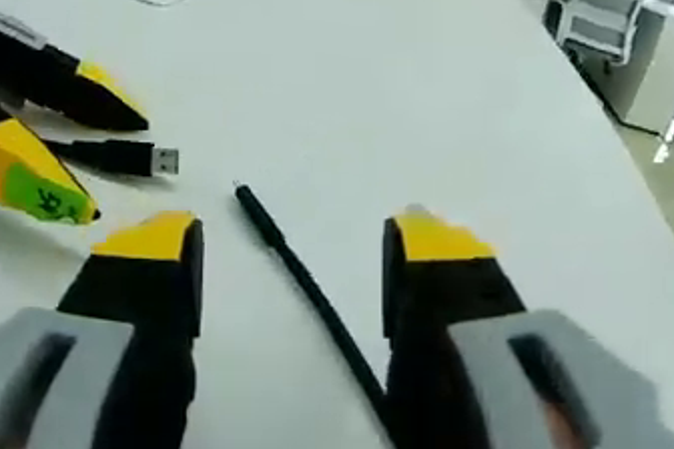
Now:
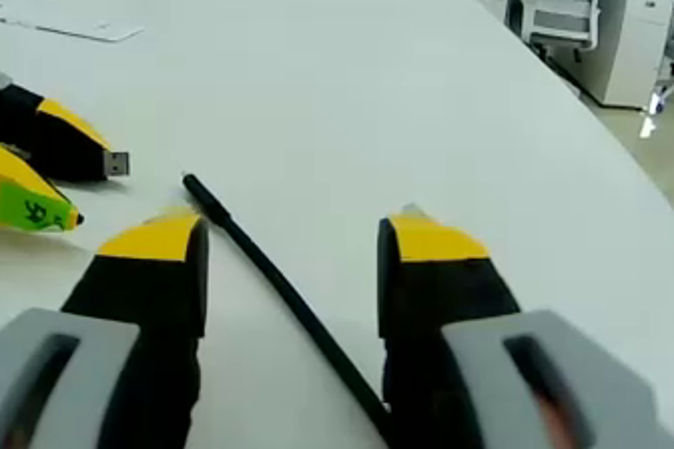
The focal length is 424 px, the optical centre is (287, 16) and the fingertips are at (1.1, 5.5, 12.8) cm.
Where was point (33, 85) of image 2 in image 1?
[69, 47]
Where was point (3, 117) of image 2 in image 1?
[35, 79]
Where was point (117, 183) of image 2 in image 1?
[162, 180]
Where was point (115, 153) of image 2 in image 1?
[164, 150]
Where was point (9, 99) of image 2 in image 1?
[44, 59]
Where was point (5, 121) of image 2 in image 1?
[37, 83]
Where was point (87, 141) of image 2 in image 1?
[126, 109]
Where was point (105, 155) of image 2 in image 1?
[153, 152]
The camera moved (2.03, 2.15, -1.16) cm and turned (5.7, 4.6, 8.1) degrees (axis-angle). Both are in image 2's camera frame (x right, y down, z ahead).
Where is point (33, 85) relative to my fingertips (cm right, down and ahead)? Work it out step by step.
In image 1: (69, 47)
Lens distortion: too large to triangulate
Depth by eye: about 28.3 cm
Right of the camera: about -19.8 cm
Down from the camera: about 5.3 cm
From the fingertips = (right, down, depth) - fingertips = (-19.8, 5.3, 28.3) - (1.1, 5.5, 12.8) = (-20.9, -0.2, 15.5) cm
If I closed now, would that point be between the fingertips? no
